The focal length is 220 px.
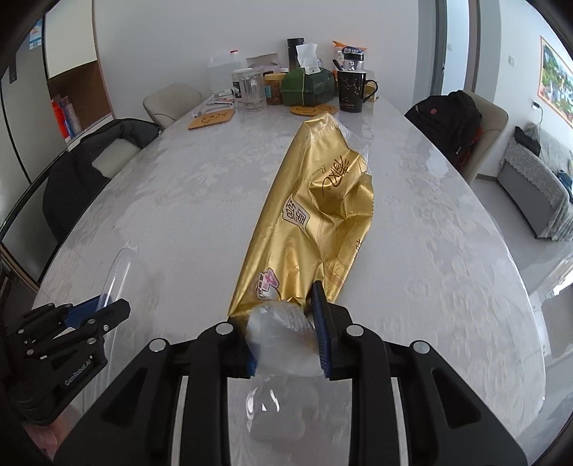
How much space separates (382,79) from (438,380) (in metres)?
1.26

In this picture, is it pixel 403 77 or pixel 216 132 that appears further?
pixel 403 77

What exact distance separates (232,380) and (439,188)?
0.38 metres

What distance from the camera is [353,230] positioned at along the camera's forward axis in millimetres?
144

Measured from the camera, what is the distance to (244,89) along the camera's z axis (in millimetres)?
569

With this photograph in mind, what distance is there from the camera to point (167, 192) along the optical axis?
335 millimetres

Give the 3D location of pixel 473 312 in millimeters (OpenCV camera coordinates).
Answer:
(189, 82, 159)

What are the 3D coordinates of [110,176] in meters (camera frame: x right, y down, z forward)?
(-0.483, -0.153, 0.429)

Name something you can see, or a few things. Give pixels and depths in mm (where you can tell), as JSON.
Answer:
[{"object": "sofa", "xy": [534, 183]}, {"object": "long gold wrapper", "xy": [315, 215]}, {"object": "black backpack", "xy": [448, 125], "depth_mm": 613}]

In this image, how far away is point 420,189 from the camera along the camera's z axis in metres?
0.30

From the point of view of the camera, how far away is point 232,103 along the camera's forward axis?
0.65 m

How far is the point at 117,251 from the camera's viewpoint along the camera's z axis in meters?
0.25

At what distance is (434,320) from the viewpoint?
165 mm

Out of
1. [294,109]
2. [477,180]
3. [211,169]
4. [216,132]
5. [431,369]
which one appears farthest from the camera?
[477,180]

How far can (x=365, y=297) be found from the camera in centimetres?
19.1

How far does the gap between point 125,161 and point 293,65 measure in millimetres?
861

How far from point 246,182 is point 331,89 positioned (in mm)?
555

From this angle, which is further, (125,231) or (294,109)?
(294,109)
